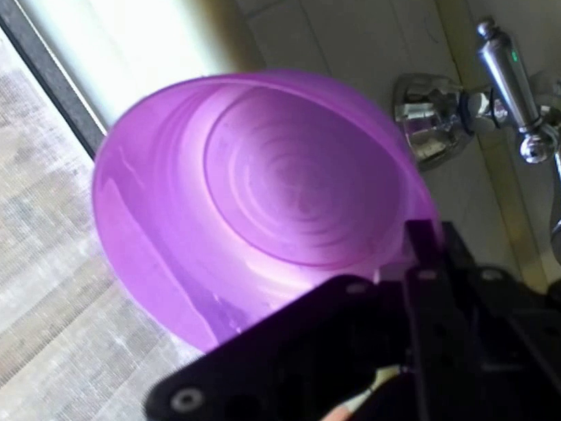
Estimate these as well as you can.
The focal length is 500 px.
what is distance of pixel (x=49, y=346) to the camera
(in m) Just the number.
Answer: 0.341
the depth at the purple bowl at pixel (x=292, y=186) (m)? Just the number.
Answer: 0.195
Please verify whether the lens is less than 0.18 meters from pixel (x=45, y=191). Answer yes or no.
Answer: no
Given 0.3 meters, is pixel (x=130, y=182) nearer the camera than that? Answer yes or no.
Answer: yes
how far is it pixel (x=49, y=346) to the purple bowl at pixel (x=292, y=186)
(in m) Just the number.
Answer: 0.231
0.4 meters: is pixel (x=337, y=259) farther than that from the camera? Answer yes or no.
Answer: no
